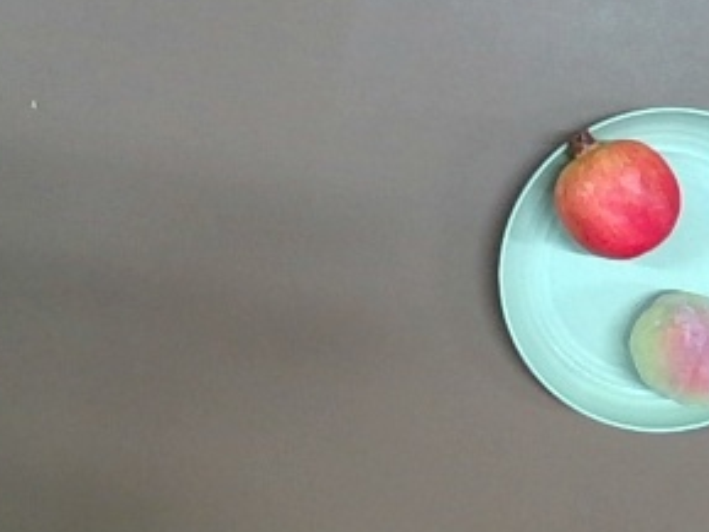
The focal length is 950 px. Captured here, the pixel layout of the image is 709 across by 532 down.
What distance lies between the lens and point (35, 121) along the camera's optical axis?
2.227 feet

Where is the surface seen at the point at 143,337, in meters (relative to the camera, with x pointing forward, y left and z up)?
(0.702, 0.150, -0.050)

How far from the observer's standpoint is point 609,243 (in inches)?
23.11

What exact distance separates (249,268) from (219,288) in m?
0.026

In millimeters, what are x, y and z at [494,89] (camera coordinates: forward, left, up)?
(639, -96, 121)

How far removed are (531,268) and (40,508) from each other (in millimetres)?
407

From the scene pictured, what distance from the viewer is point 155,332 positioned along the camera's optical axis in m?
0.700

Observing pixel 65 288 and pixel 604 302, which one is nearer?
pixel 604 302

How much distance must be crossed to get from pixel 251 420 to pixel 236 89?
0.782 feet

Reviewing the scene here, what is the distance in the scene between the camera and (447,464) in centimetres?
69.5

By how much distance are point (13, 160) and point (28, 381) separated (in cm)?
16.1

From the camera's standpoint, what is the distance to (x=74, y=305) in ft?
2.306

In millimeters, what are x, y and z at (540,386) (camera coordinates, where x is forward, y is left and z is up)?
(676, -134, -86)

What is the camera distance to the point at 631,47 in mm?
623

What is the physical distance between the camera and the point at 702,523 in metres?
0.682

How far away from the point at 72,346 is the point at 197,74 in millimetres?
218

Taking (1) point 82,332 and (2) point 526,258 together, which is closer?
(2) point 526,258

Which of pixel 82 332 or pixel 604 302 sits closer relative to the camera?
pixel 604 302

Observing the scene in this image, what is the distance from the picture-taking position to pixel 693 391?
0.599 m

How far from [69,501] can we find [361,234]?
0.299m

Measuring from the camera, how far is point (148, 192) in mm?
680
